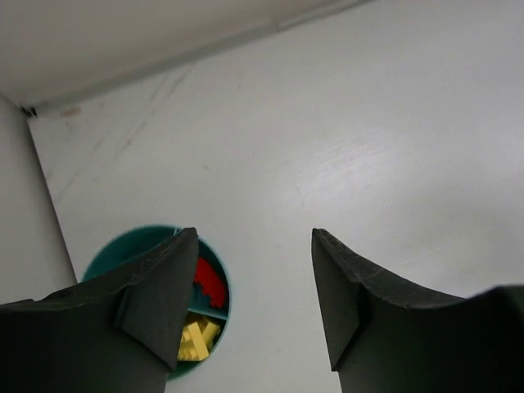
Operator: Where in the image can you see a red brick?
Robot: <210, 282>
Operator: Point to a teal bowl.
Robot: <124, 242>
